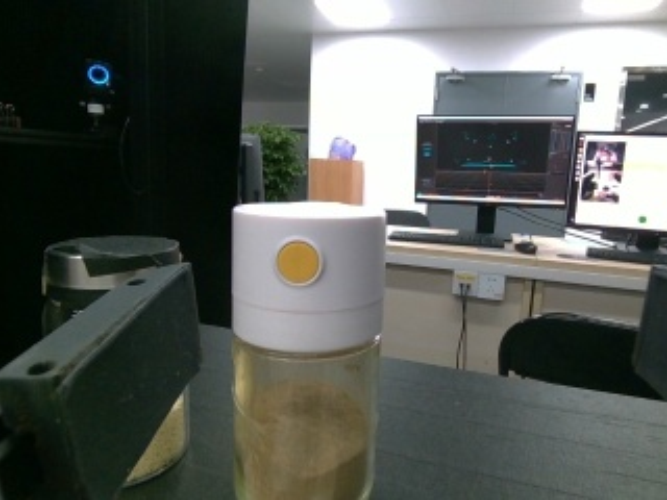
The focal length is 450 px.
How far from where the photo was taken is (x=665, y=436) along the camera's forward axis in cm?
24.1

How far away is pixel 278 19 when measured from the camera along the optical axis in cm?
469.6

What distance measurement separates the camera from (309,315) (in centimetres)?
15.5

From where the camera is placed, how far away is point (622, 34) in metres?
3.67

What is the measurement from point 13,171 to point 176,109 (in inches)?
18.29

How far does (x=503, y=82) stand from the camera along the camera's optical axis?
408.1cm

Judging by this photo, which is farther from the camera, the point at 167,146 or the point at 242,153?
the point at 242,153

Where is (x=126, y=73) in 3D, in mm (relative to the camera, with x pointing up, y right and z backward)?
(551, -644, -1468)

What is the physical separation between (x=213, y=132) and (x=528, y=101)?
3517 millimetres

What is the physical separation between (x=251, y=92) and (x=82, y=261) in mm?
5561

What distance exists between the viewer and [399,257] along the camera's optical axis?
5.082ft

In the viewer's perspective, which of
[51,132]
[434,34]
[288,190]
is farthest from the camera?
[288,190]

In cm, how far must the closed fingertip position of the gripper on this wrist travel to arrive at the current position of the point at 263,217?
6.2

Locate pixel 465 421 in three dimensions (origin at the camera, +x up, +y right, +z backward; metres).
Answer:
(-0.101, 0.078, -0.261)

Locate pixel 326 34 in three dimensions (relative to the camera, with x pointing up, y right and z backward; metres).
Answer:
(2.277, -0.067, -4.775)

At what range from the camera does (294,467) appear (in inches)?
6.59

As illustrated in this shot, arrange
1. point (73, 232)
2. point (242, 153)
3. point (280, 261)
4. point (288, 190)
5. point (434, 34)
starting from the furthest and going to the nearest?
1. point (288, 190)
2. point (434, 34)
3. point (242, 153)
4. point (73, 232)
5. point (280, 261)

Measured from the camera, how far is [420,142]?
180.6 cm

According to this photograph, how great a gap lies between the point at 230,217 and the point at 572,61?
3.79 meters

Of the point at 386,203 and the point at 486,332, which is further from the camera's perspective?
the point at 386,203

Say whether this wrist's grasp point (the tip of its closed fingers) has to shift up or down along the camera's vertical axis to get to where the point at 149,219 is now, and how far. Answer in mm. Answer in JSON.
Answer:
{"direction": "up", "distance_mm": 103}

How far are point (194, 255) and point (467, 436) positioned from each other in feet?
4.46

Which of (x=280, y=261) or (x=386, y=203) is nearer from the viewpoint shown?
(x=280, y=261)

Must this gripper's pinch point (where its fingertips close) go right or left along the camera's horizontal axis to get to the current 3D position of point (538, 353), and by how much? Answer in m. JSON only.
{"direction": "right", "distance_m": 0.373}

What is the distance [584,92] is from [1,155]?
4.22 metres

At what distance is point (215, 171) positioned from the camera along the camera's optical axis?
145.1cm

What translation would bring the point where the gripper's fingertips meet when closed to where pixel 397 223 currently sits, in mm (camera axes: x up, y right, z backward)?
(148, 331, -2328)
